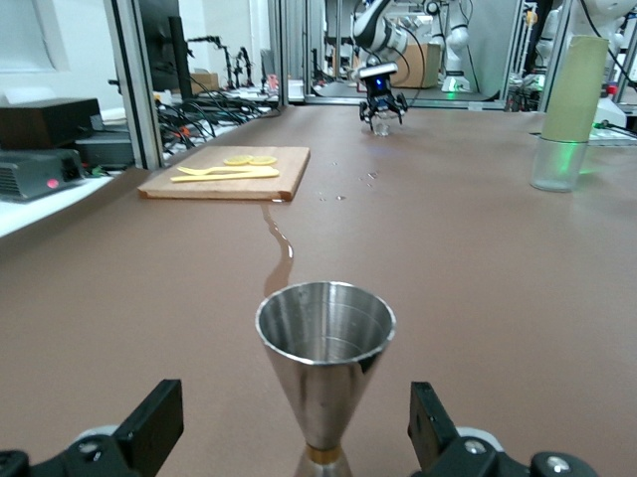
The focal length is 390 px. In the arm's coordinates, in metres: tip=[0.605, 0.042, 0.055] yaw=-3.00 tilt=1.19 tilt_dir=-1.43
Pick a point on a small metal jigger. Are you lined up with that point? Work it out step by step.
Small metal jigger: at (325, 332)
Going straight down, the gripper lands at: (298, 405)
Error right in the picture ≈ 0.013 m
Error up in the picture ≈ 0.019 m
Picture right, in the arm's axes = (cos(yaw), sin(yaw)) = (cos(-3.00), sin(-3.00)) = (-0.990, -0.141)
Picture up, in the arm's axes = (-sin(yaw), cos(yaw)) = (0.141, -0.990)
Move = error right × picture right + error up × picture up = 0.013 × (-0.990, -0.141) + 0.019 × (0.141, -0.990) = (-0.010, -0.021) m
Target = tip + move = (0.605, 0.042) + (-0.010, -0.021) = (0.595, 0.021) m
Length of the move = √((-0.010)² + (-0.021)²) = 0.023 m
Lined up (within 0.02 m)? 0.023 ≥ 0.02, so no
